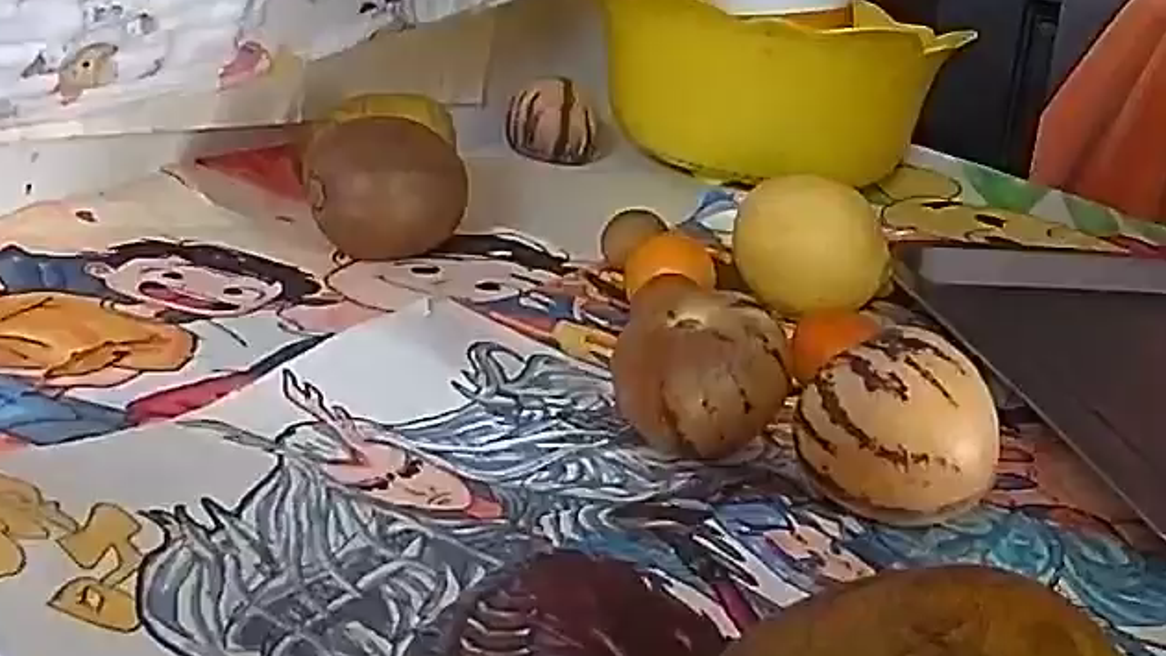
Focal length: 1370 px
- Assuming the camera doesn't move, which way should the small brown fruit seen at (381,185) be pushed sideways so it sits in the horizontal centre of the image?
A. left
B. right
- B.
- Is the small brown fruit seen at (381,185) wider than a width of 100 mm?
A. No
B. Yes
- A.
